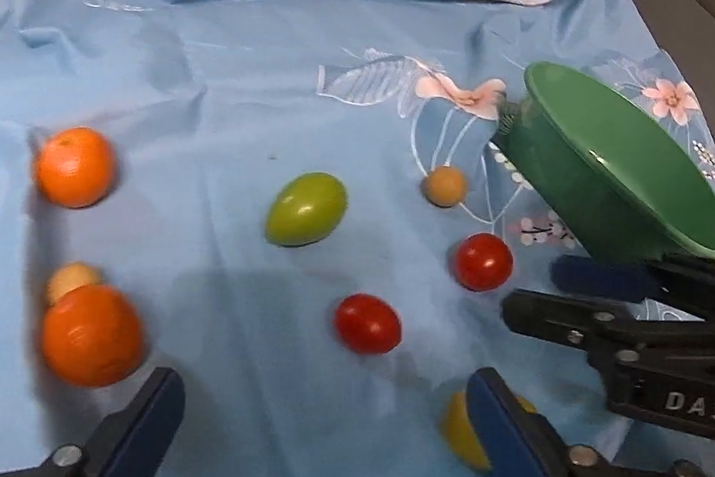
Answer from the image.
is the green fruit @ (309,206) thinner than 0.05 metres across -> Yes
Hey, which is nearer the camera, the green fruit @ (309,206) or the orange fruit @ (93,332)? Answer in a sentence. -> Depth-wise, of the green fruit @ (309,206) and the orange fruit @ (93,332), the nearer is the orange fruit.
